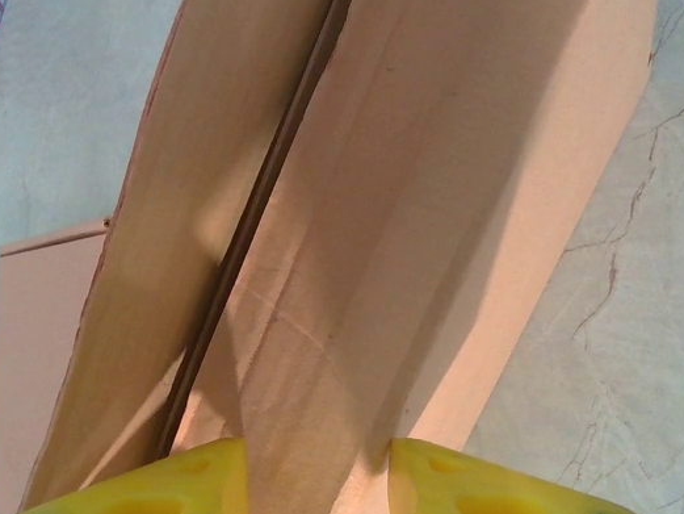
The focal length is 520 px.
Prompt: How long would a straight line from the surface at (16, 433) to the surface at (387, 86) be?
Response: 26.9 centimeters.

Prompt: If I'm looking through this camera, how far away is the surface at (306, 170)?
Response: 8.1 centimeters.

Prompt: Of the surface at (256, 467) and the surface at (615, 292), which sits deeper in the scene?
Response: The surface at (615, 292).

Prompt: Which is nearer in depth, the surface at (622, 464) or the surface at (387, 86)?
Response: The surface at (387, 86).

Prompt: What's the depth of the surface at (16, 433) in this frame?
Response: 25.0 centimeters.

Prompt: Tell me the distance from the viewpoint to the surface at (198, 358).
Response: 8.8 centimeters.

